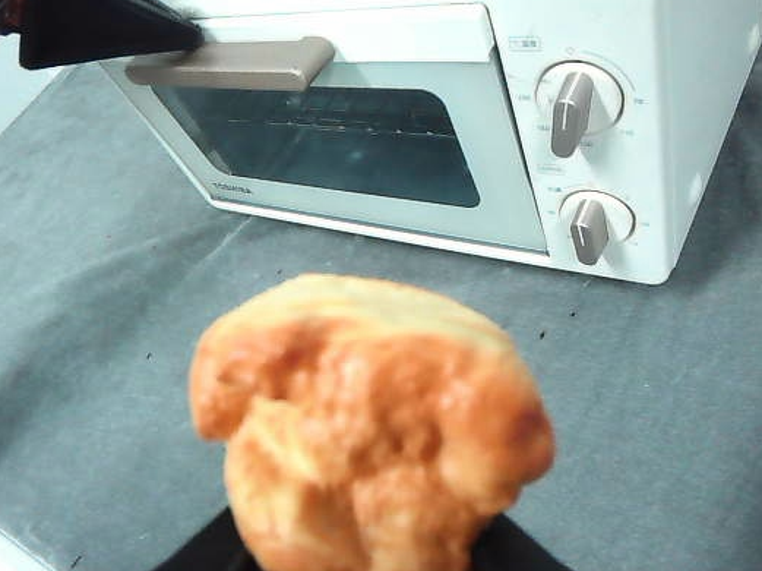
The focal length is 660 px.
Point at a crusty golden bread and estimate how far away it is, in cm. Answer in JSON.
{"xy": [373, 451], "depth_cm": 7.9}
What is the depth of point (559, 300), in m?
0.408
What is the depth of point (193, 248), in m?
0.578
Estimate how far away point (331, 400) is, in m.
0.079
